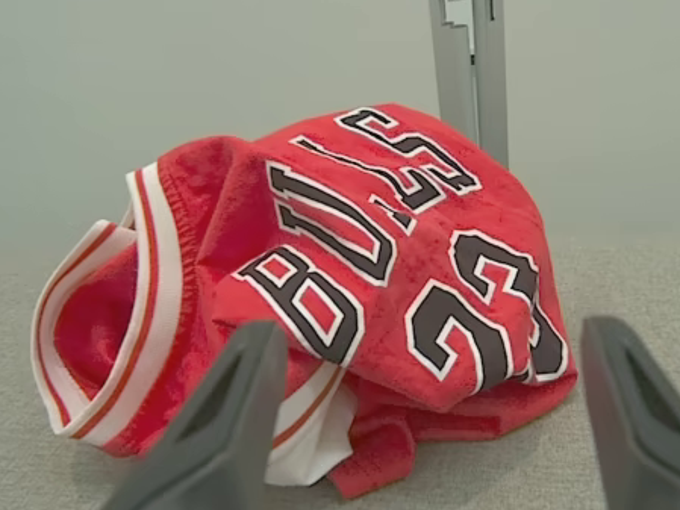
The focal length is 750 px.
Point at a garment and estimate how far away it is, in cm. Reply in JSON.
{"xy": [349, 227], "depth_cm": 26.5}
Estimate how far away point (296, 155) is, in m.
0.298
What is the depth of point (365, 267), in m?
0.260
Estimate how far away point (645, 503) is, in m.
0.085
